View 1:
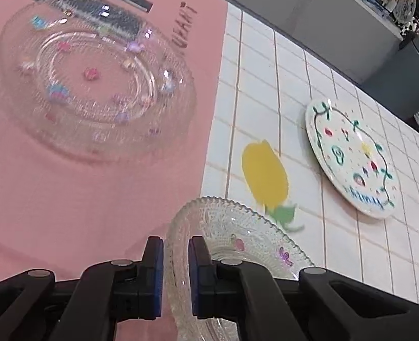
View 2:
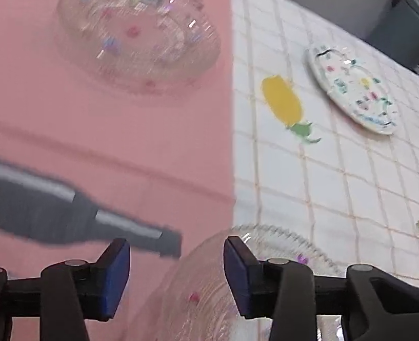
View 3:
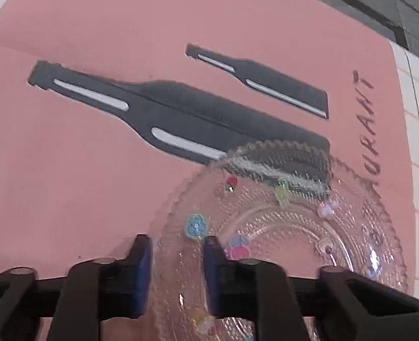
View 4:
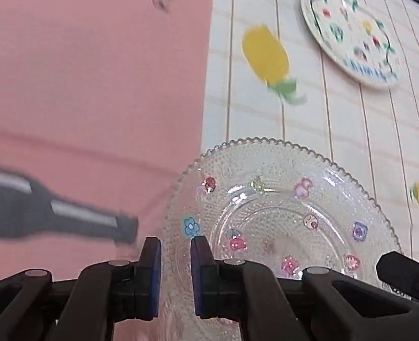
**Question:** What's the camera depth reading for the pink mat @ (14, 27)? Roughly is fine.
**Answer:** Approximately 24 cm.

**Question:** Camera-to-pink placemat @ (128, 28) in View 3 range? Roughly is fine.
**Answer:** Approximately 21 cm.

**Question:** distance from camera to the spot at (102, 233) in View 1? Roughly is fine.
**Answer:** Close to 20 cm.

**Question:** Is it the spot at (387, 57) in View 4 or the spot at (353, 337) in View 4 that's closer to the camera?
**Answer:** The spot at (353, 337) in View 4, I think.

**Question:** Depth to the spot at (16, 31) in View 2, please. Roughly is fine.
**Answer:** Close to 26 cm.

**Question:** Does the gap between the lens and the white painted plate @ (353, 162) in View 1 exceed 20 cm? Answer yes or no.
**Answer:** yes

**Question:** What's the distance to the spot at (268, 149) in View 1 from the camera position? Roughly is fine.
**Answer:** Estimated at 32 cm.

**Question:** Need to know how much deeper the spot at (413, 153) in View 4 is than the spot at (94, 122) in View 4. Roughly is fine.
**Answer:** 12 cm, approximately.

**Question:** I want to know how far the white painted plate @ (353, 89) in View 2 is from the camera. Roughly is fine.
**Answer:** Somewhere near 43 cm.

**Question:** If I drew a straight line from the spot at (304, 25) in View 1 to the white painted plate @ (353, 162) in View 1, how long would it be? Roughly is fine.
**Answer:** My estimate is 121 cm.

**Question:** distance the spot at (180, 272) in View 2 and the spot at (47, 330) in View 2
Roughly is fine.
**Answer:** The distance is about 15 cm.

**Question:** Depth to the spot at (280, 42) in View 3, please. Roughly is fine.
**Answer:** Roughly 25 cm from the viewpoint.

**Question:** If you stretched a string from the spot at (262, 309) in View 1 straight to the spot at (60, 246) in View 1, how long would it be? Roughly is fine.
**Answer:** Just about 14 cm.

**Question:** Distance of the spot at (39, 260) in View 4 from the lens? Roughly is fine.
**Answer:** 20 cm.

